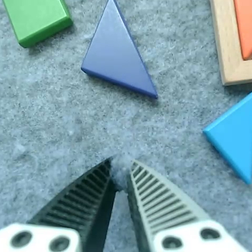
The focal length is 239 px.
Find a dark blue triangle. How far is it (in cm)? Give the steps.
Position in the image: (118, 53)
Endpoints: (82, 71), (135, 46)
Span in the image = sqrt((135 - 82)^2 + (71 - 46)^2) = 59 px
True span: about 3.3 cm
Depth = focal length * true span / span in the image = 239 * 3.3 / 59 = 13.4 cm
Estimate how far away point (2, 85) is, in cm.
15.1
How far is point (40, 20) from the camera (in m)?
0.141
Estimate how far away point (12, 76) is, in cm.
15.1
